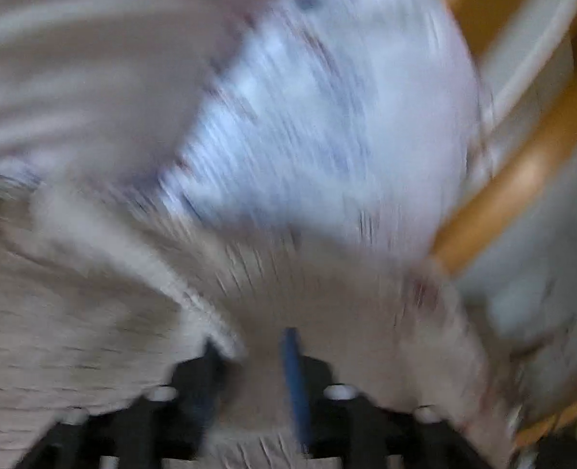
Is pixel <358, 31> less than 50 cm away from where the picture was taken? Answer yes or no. yes
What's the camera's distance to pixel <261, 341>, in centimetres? 20.9 cm or so.
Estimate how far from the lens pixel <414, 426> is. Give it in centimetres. 6.1 cm.
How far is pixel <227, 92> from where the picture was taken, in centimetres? Estimated at 22.9 cm.
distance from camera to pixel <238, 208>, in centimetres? Close to 25.8 cm.
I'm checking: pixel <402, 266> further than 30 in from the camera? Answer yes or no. no
